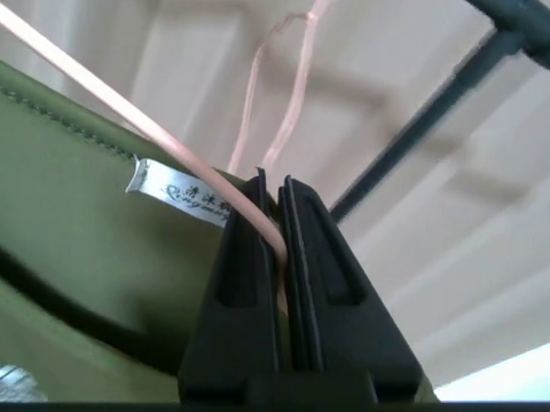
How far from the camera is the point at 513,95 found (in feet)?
1.771

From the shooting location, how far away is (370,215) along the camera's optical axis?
0.725m

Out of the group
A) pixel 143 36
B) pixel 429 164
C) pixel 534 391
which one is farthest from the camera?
pixel 534 391

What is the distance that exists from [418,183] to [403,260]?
20.4 centimetres

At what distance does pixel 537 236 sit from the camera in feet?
2.322

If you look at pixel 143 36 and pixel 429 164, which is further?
pixel 429 164

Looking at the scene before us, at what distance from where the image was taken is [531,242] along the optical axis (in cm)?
71.9

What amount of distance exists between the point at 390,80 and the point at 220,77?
0.226 m

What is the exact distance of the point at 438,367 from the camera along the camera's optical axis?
1.046 meters

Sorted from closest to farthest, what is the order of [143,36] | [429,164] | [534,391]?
[143,36], [429,164], [534,391]

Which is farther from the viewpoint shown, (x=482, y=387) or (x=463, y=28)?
(x=482, y=387)

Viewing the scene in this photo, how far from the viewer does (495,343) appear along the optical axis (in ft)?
3.055

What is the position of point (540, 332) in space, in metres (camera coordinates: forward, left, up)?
(0.879, -0.592, -0.284)

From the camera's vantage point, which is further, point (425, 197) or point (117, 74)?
point (425, 197)

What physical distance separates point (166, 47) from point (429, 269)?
2.164 ft

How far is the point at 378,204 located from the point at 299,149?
0.679 ft

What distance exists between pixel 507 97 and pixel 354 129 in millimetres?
208

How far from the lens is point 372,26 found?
45.6 centimetres

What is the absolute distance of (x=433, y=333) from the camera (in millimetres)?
938

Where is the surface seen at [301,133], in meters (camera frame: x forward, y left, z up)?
(0.570, -0.039, 0.109)

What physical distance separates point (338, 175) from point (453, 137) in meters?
0.180

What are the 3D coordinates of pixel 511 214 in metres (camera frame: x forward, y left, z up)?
(0.698, -0.420, -0.016)

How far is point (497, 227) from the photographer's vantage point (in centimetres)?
71.8
